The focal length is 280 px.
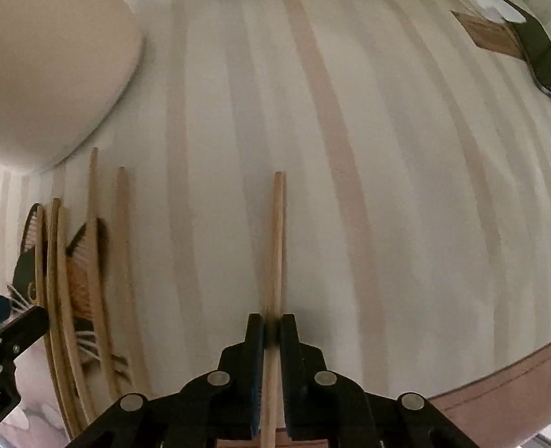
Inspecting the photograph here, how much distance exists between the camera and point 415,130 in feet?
0.490

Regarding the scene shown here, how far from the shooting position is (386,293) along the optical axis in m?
0.131

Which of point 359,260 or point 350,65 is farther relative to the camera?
point 350,65

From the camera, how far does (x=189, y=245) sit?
0.143m

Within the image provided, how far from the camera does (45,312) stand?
5.48 inches

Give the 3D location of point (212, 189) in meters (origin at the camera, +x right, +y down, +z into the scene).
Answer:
(-0.034, -0.019, 0.149)

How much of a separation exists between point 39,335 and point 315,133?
8.78 inches

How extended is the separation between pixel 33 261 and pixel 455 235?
11.16 inches

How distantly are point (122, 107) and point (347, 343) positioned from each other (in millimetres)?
210

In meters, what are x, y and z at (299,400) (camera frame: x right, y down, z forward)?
(0.007, 0.051, 0.069)

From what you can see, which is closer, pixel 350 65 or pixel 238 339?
pixel 238 339

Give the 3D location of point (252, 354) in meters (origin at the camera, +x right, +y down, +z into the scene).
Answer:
(-0.008, 0.045, 0.090)

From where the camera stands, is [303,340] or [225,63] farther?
[225,63]

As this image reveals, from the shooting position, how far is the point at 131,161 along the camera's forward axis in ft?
0.517

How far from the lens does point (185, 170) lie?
0.499 feet

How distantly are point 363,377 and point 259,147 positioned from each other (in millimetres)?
135

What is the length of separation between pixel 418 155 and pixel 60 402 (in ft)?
0.966

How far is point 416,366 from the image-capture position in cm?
12.2

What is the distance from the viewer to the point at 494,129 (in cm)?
14.8

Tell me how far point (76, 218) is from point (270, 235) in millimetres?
132

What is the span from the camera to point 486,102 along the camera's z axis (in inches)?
5.98
